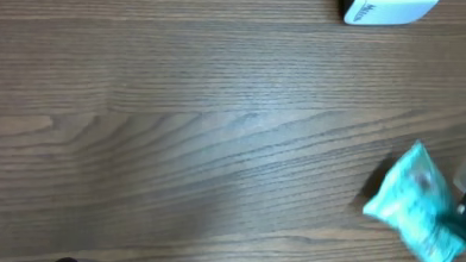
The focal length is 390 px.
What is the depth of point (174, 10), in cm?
37.4
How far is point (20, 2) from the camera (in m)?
0.346
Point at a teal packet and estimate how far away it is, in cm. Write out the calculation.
Pixel: (411, 201)
Edges: (387, 173), (465, 246)
Span in pixels = √((465 - 387)² + (246 - 173)²) = 107 px
Actual span ≈ 11.0 cm
Distance = focal length · actual span / span in pixels = 390 · 11.0 / 107 = 40.1 cm
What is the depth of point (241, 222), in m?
0.380
